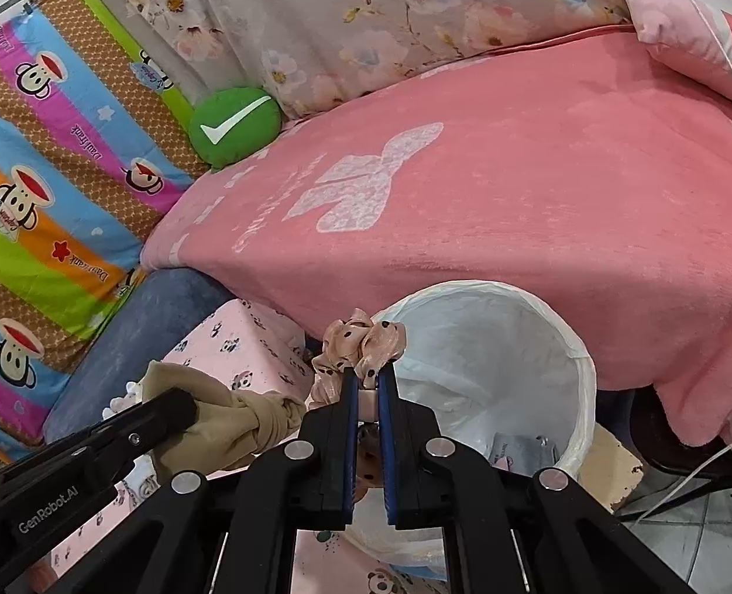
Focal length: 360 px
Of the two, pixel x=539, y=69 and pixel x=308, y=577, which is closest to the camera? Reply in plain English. Pixel x=308, y=577, by the look of it.
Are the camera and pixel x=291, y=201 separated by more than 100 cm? no
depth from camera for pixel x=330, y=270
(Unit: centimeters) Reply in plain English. Around 46 cm.
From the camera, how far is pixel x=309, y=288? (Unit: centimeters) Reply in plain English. Somewhere near 52 cm.
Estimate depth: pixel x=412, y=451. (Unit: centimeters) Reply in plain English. Roughly 8 cm from the viewpoint.
